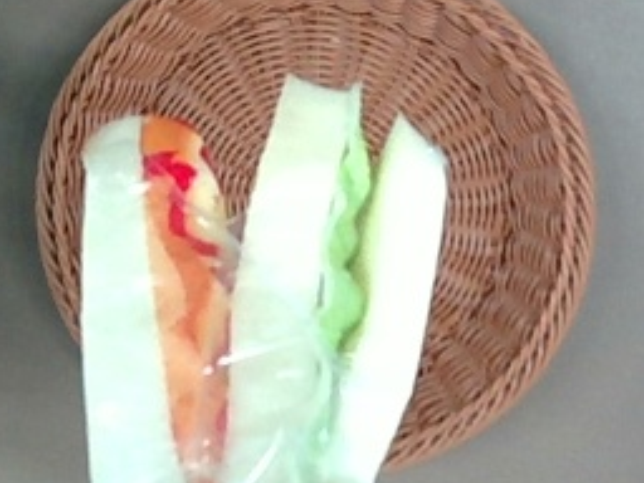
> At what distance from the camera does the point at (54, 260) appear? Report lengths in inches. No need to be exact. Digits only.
21
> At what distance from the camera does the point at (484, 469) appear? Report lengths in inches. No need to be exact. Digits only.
24
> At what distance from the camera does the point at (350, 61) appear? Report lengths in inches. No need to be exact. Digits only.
21
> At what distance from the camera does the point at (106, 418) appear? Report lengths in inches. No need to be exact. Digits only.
5
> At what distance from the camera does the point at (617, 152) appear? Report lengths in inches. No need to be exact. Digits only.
21
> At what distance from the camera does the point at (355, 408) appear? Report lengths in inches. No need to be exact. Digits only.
5
